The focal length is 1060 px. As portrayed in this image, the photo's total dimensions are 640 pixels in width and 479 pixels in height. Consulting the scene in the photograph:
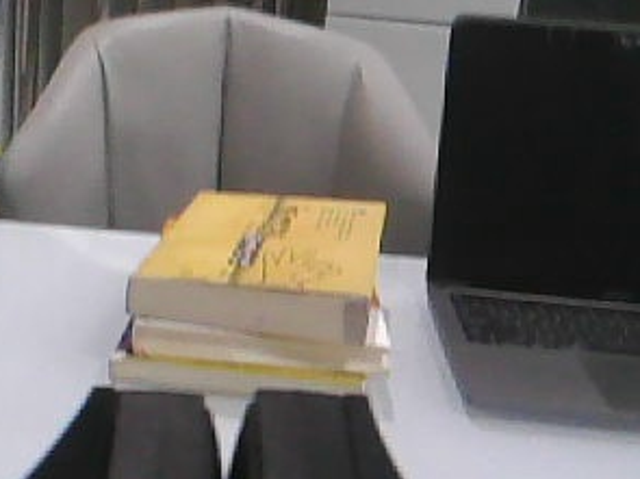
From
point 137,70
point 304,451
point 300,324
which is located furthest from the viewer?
point 137,70

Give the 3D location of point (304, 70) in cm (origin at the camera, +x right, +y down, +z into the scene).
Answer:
(-1.7, -18.7, 117.5)

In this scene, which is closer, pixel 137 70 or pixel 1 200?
pixel 1 200

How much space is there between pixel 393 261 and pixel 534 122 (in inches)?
6.77

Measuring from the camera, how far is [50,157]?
1075 mm

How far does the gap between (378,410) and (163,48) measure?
25.44 inches

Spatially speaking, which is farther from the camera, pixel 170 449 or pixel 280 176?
pixel 280 176

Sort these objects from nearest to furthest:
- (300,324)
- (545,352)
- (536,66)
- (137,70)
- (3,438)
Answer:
1. (3,438)
2. (300,324)
3. (545,352)
4. (536,66)
5. (137,70)

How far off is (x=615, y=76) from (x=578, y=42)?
38 mm

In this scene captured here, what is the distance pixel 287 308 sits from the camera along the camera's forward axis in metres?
0.624

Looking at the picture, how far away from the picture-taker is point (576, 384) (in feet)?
2.231

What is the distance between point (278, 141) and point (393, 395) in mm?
561

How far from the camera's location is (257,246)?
700 mm

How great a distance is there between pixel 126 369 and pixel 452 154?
1.067 ft

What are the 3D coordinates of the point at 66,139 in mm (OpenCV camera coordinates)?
(-265, -104, 1092)

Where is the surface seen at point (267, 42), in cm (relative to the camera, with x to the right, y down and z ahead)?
(-5.8, -22.1, 118.9)

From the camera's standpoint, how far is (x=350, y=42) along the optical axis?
1214mm

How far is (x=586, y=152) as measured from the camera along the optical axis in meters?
0.830

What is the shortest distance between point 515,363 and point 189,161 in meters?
0.567

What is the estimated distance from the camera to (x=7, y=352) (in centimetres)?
65.9

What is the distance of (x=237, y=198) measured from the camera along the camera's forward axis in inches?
31.94

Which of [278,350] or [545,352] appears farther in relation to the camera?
[545,352]

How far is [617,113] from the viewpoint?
2.714 ft
